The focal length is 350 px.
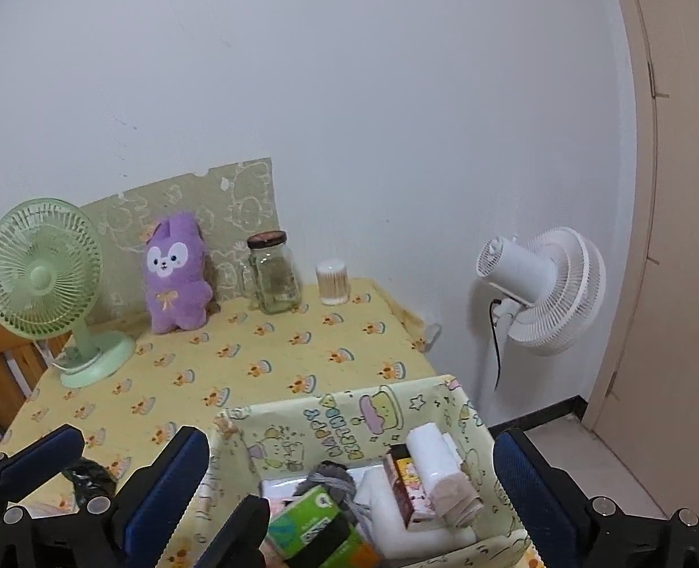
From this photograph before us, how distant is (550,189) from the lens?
0.784 metres

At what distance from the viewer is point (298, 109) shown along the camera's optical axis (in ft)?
2.035

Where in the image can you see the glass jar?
(273,275)

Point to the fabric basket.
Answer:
[330, 423]

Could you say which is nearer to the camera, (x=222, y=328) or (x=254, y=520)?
(x=254, y=520)

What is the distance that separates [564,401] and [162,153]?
1.489 metres

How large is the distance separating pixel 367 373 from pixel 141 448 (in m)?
0.303

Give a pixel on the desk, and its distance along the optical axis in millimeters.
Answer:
(262, 352), 513 millimeters

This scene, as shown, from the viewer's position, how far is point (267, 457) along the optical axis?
0.263 metres

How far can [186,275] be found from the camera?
590 mm

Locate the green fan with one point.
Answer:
(43, 278)

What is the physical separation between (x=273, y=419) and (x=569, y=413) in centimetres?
139.8

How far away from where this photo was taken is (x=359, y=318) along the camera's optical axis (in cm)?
58.2

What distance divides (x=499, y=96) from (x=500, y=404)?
914 mm

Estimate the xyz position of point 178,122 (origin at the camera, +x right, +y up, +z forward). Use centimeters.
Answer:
(-32.8, 32.6, 57.5)

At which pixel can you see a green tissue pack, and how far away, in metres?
(304, 528), 0.184 metres

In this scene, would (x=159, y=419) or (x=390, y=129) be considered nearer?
(x=159, y=419)

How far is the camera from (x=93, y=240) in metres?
0.423

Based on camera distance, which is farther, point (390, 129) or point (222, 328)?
point (390, 129)

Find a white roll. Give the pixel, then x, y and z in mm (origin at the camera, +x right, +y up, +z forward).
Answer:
(429, 448), at (59, -119, 231)

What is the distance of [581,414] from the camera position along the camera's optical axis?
112.9 cm

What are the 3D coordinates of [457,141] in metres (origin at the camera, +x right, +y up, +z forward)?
(0.233, 0.319, 0.702)

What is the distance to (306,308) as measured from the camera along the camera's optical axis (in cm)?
63.9
